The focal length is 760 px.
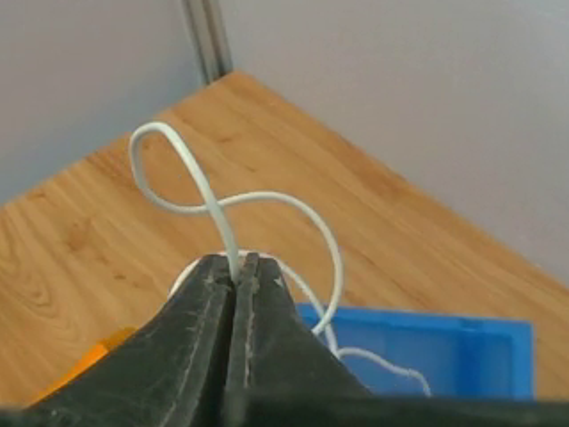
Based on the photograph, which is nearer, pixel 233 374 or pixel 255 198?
pixel 233 374

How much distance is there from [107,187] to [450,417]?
0.776 meters

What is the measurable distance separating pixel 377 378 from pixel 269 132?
352 millimetres

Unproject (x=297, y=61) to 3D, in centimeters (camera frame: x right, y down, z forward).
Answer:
(1.3, -15.6, 77.9)

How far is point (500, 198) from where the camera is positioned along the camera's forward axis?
2.076 feet

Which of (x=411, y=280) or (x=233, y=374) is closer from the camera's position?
(x=233, y=374)

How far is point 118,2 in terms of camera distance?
799 mm

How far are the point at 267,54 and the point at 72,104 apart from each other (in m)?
0.221

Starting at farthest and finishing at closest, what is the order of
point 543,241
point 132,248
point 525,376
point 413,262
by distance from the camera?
point 132,248 → point 413,262 → point 543,241 → point 525,376

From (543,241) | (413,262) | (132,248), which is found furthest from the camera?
(132,248)

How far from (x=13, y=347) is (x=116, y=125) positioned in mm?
313

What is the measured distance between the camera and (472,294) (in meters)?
0.633

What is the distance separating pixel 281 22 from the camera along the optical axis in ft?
2.504

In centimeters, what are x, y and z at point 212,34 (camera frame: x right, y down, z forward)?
(-8.4, -20.8, 87.9)

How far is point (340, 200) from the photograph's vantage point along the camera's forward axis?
729 millimetres

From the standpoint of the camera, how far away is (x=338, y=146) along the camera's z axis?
78.1cm

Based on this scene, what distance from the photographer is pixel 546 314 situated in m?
0.611

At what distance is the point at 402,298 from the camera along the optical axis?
25.21 inches

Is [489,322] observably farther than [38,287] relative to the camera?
No

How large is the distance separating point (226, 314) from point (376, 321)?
0.392 metres

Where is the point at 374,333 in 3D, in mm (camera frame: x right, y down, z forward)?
(58, 77, 500)

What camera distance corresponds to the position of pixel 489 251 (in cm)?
66.2

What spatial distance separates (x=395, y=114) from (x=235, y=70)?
282mm
